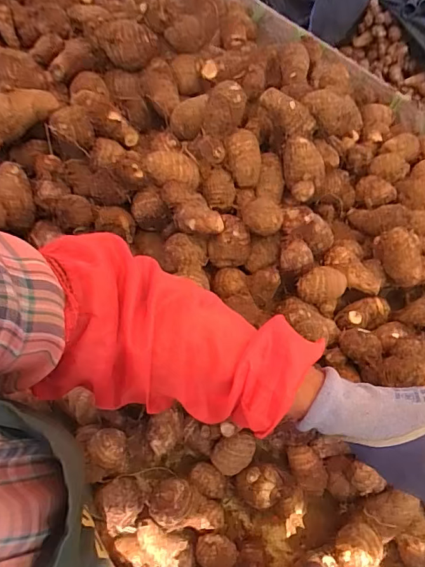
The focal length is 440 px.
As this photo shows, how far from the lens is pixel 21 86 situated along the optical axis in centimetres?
59.6

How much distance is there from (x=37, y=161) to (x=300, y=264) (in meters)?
0.34

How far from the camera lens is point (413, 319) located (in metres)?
0.55

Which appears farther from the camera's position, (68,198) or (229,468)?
(68,198)

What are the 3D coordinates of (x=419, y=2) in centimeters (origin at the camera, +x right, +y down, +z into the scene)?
(82.1, -107.4, 187.5)

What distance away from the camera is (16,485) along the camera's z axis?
0.25 meters

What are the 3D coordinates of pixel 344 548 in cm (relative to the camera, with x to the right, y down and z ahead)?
(12.5, 25.2, 37.4)

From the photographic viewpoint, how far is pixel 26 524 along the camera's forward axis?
230 mm

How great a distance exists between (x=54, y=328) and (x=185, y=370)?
0.311 ft

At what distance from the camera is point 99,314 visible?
0.31 metres

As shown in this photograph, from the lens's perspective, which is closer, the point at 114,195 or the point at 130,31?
the point at 114,195

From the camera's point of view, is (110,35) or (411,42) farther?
(411,42)

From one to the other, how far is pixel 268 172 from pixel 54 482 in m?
0.49

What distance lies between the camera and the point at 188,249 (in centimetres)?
53.8

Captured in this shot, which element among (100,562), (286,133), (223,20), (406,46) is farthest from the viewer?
(406,46)

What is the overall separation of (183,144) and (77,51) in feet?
0.57

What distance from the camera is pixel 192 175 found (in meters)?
0.56

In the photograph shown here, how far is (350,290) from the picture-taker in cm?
57.4

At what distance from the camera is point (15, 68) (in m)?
0.59

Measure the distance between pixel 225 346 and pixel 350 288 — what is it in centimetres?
30.2

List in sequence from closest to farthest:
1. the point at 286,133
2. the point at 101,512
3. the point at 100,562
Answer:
the point at 100,562 → the point at 101,512 → the point at 286,133

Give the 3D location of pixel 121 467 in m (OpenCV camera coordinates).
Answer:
(-0.098, 0.200, 0.457)
